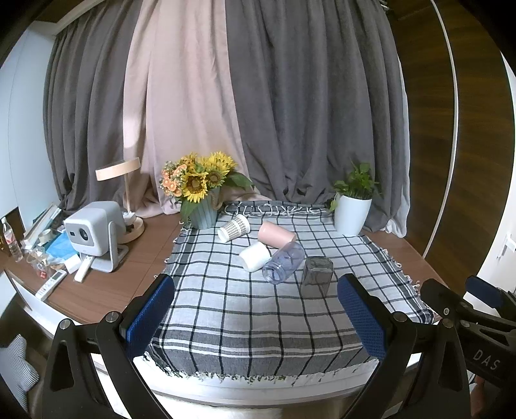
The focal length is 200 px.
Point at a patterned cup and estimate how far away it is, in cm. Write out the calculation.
Location: (234, 227)
Opposite edges: (218, 236), (248, 221)
Span in the image = √((248 - 218)² + (236 - 221)²) = 34 px
Physical span ≈ 11.2 cm
Depth = focal length · physical span / span in the image = 200 · 11.2 / 34 = 65.9 cm
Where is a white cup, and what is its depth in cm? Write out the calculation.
Location: (255, 260)
Opposite edges: (241, 266), (268, 249)
Span in the image = √((268 - 241)² + (266 - 249)²) = 32 px
Physical span ≈ 8.2 cm
Depth = focal length · physical span / span in the image = 200 · 8.2 / 32 = 51.2 cm
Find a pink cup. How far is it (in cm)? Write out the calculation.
Location: (276, 236)
Opposite edges: (271, 247), (281, 226)
Span in the image = √((281 - 271)² + (247 - 226)²) = 23 px
Physical span ≈ 6.9 cm
Depth = focal length · physical span / span in the image = 200 · 6.9 / 23 = 60.0 cm
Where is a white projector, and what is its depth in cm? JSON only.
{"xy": [94, 235], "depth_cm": 40.0}
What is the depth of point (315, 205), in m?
0.847
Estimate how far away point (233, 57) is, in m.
0.585
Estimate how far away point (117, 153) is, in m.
0.719
